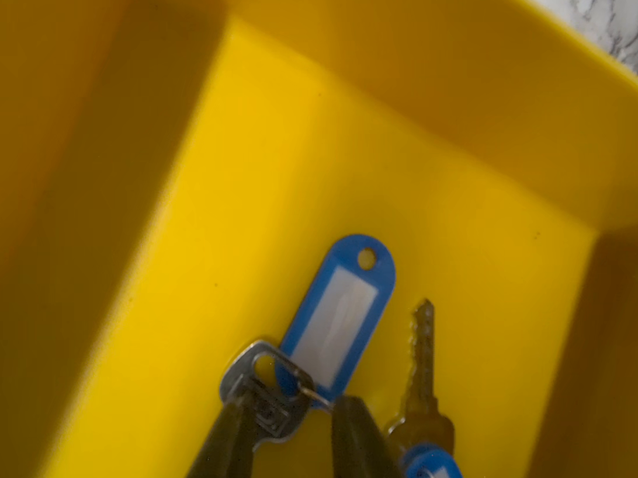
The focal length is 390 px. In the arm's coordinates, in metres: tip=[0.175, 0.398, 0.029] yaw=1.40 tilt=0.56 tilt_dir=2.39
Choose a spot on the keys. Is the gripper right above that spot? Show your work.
Keys: pixel (278, 417)
Where the gripper would land: (271, 402)
Gap right in the picture ≈ 0.002 m
Gap up in the picture ≈ -0.004 m
Picture right, in the arm's axes = (cos(yaw), sin(yaw)) = (cos(1.40), sin(1.40)) = (0.170, 0.985)
Picture up, in the arm's axes = (-sin(yaw), cos(yaw)) = (-0.985, 0.170)
Move = gap right × picture right + gap up × picture up = 0.002 × (0.170, 0.985) + (-0.004) × (-0.985, 0.170) = (0.004, 0.001) m
Goal = tip + move = (0.175, 0.398) + (0.004, 0.001) = (0.179, 0.399) m
Length of the move = √(0.004² + 0.001²) = 0.004 m
Lined up (within 0.02 m)? 0.004 < 0.02, so yes
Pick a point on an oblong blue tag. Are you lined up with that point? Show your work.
Oblong blue tag: pixel (337, 321)
Where the gripper would land: (271, 402)
Gap right in the picture ≈ 0.019 m
Gap up in the picture ≈ 0.019 m
Picture right, in the arm's axes = (cos(yaw), sin(yaw)) = (cos(1.40), sin(1.40)) = (0.170, 0.985)
Picture up, in the arm's axes = (-sin(yaw), cos(yaw)) = (-0.985, 0.170)
Move = gap right × picture right + gap up × picture up = 0.019 × (0.170, 0.985) + 0.019 × (-0.985, 0.170) = (-0.015, 0.022) m
Goal = tip + move = (0.175, 0.398) + (-0.015, 0.022) = (0.160, 0.420) m
Length of the move = √((-0.015)² + 0.022²) = 0.027 m
Lined up (within 0.02 m)? 0.027 ≥ 0.02, so no
